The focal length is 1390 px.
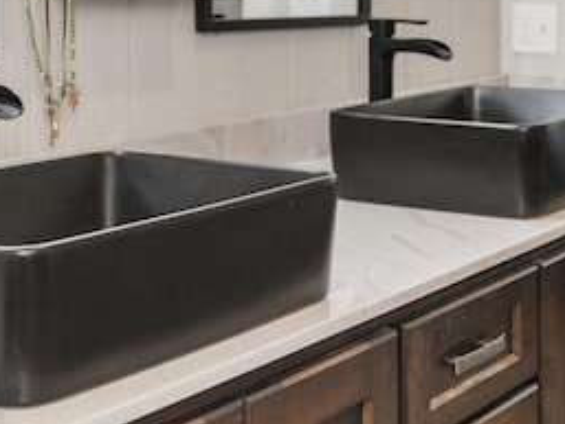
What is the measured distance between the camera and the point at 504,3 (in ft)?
9.77

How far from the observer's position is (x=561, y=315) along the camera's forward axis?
1877mm

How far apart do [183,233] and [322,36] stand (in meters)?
1.26

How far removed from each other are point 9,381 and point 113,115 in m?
0.92

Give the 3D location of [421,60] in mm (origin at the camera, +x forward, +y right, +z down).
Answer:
(2693, 270, -296)

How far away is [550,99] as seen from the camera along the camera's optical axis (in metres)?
2.46

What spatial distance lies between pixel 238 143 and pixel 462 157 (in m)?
0.41

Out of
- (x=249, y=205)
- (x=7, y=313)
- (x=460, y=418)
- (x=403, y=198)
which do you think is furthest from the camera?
(x=403, y=198)

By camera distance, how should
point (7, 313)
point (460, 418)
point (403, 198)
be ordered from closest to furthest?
point (7, 313), point (460, 418), point (403, 198)

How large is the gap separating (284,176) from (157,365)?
0.37 metres

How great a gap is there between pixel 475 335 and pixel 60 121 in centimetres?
64

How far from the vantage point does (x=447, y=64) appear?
278cm

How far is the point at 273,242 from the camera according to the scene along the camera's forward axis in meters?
1.33

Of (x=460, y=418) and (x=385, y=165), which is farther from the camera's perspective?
(x=385, y=165)

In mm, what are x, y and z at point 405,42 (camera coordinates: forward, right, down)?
(2317, 206, -284)

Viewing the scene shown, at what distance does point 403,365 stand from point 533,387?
361mm

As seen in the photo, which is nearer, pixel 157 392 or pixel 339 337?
pixel 157 392

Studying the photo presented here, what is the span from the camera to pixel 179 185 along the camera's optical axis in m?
1.65

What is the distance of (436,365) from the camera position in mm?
1582

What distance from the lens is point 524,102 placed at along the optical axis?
8.24ft

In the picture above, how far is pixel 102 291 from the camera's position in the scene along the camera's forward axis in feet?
3.76

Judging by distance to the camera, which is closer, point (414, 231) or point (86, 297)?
point (86, 297)

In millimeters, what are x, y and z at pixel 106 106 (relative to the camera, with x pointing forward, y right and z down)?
(1969, -246, -148)
